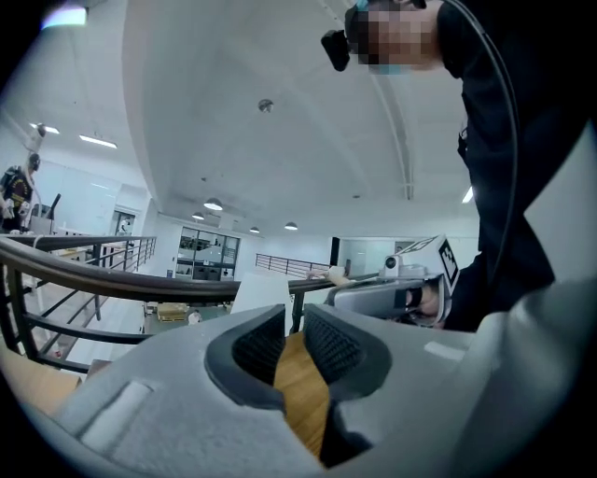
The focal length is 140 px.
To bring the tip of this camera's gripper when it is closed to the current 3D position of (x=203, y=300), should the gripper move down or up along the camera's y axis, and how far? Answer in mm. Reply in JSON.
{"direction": "down", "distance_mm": 188}

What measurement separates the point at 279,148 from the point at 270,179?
1353mm

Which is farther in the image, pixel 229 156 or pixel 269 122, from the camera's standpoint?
pixel 229 156

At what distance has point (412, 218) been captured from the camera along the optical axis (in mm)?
3949

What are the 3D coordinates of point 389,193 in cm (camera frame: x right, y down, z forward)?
(314.7, -142.7, 406.8)

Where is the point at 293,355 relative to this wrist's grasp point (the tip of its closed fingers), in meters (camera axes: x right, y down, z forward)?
(-0.015, 0.464, 0.396)

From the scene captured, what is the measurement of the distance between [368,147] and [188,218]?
754.0 cm

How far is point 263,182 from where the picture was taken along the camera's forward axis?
4.406 meters

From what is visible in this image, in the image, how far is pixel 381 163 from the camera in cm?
292.2

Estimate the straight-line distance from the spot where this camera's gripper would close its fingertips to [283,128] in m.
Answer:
3.212

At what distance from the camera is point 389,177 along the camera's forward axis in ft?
10.920

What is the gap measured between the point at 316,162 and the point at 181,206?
6.309m

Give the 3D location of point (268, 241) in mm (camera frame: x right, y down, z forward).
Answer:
(-1503, 272, 7804)

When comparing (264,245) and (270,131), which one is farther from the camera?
(264,245)

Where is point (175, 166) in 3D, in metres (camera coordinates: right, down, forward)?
(-3.803, -2.236, 3.420)

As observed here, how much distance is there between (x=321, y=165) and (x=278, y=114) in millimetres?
1689

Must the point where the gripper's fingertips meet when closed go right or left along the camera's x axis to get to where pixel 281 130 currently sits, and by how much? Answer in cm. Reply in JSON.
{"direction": "left", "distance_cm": 28.6}

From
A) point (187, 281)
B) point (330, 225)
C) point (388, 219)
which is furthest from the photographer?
point (330, 225)

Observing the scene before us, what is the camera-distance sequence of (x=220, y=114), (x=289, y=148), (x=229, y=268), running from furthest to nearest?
(x=229, y=268), (x=289, y=148), (x=220, y=114)

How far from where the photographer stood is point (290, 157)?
3224mm

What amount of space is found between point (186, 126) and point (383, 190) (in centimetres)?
565.3

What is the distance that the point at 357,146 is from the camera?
259.0cm

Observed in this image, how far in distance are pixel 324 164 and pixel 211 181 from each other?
12.709 feet

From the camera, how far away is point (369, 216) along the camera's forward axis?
481.1cm

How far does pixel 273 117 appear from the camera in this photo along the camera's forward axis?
7.091 ft

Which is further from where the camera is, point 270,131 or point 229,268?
point 229,268

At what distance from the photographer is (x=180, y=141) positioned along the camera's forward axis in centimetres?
249.2
